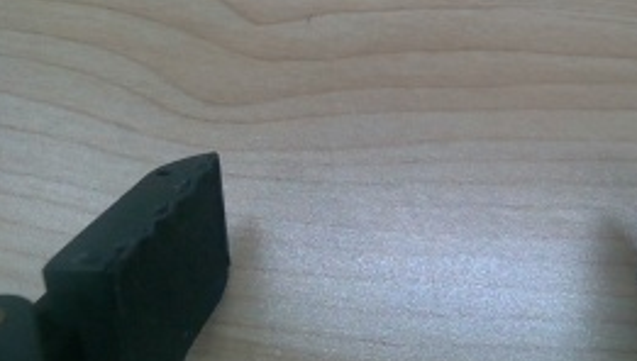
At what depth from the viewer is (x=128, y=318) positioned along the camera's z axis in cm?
6.9

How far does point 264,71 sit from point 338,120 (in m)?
0.022

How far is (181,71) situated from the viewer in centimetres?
12.9

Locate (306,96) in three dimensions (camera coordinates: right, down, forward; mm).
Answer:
(-2, -19, 122)

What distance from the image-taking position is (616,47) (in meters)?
0.118

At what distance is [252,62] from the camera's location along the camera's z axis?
0.128m

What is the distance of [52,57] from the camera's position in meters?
0.135

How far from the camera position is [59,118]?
0.418ft

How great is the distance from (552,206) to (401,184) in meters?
0.032

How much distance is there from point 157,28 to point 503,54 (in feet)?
0.280

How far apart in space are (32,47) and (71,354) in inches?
3.78

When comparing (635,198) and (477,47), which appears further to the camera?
(477,47)

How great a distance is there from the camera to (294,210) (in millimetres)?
111

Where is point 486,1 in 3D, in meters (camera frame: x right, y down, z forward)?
(0.043, -0.046, 0.128)

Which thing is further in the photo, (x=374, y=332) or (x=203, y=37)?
(x=203, y=37)

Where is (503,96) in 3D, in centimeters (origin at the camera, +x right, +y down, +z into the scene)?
(4.2, -1.9, 11.6)

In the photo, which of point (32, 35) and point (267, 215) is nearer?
point (267, 215)

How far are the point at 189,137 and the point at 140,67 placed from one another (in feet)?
0.080

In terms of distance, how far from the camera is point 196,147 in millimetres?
120

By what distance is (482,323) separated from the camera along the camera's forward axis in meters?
0.096

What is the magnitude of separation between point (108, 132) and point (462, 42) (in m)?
0.084
